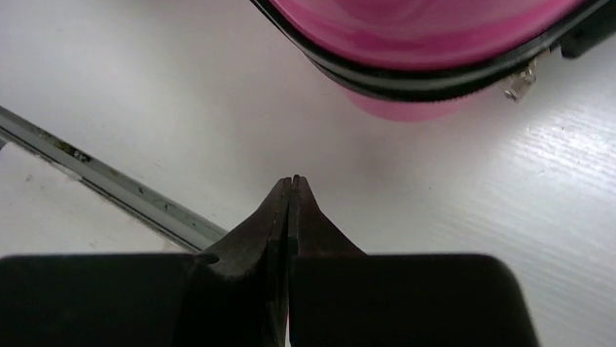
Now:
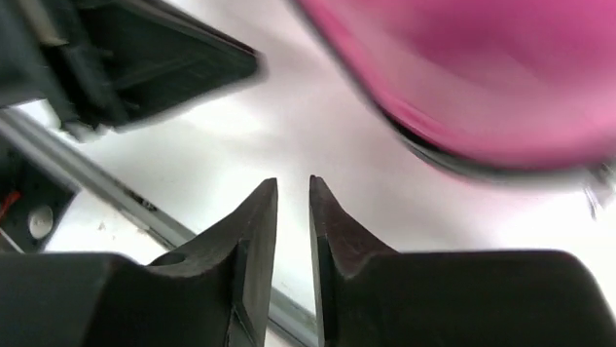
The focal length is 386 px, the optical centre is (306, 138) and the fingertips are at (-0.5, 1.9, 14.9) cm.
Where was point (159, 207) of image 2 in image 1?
[93, 156]
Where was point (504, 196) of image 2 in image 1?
[438, 122]
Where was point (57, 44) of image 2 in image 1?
out of view
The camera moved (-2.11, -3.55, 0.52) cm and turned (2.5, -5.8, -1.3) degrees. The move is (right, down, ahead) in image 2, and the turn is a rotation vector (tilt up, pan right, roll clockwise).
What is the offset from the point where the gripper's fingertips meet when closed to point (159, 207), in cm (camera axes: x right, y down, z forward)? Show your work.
In image 1: (93, 156)
Lens distortion: small
Corrected for the turn = (93, 156) rotated by (-2.5, 5.8, 1.3) degrees = (140, 167)
Disparity in y = 167 − 207 = -40 px
Pixels from centre = 167 − 138 = 29 px
Depth = (focal length × move down − pixels from centre × move ahead) ÷ disparity = (386 × (-3.55) − 29 × 0.52) ÷ (-40) = (-1370.3 − 15.08) ÷ (-40) = -1385.38 ÷ (-40) = 34.6 cm
Right of the camera = (x − centre x) × depth ÷ focal length = (159 − 306) × 34.6 ÷ 386 = -13.2 cm
Down from the camera = (y − centre y) × depth ÷ focal length = (207 − 138) × 34.6 ÷ 386 = 6.2 cm
Offset = (right, down, depth) − fingertips = (-13.2, 6.2, 34.6) − (-0.5, 1.9, 14.9) = (-12.7, 4.3, 19.7) cm
Is that point where the fingertips would close? no
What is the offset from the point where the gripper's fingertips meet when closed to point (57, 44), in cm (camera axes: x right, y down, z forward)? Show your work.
In image 1: out of view, so can't triangulate
Estimated depth ≈ 18.4 cm
Right of the camera = (x − centre x) × depth ÷ focal length = (57 − 306) × 18.4 ÷ 386 = -11.9 cm
Down from the camera = (y − centre y) × depth ÷ focal length = (44 − 138) × 18.4 ÷ 386 = -4.5 cm
Offset = (right, down, depth) − fingertips = (-11.9, -4.5, 18.4) − (-0.5, 1.9, 14.9) = (-11.4, -6.4, 3.5) cm
Is that point where the fingertips would close? no
